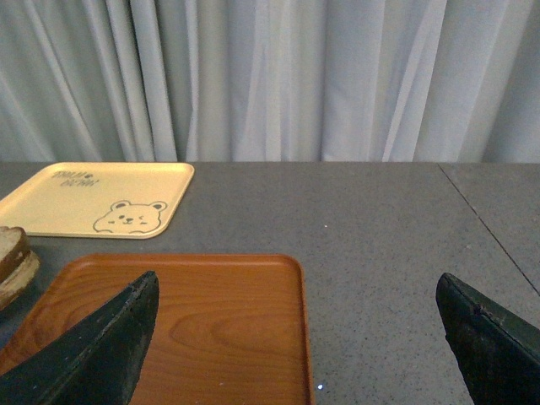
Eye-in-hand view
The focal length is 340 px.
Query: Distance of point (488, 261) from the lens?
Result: Its depth is about 442 millimeters.
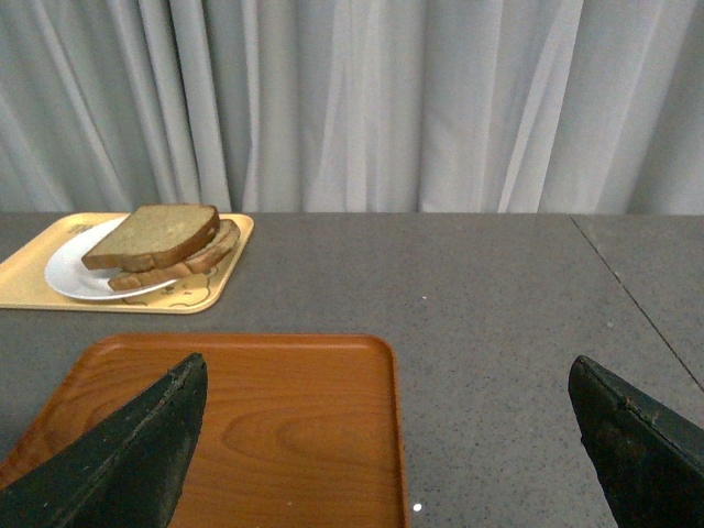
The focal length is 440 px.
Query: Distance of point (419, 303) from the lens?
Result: Its depth is about 506 millimeters.
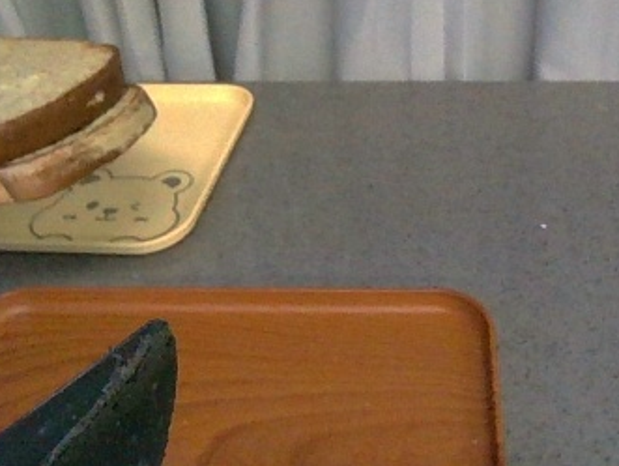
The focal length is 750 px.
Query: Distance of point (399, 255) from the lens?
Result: Its depth is about 487 millimeters.
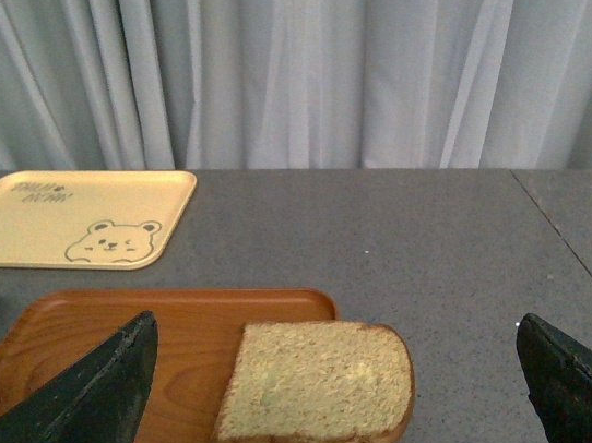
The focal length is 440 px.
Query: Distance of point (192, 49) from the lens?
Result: Its depth is about 594 millimeters.
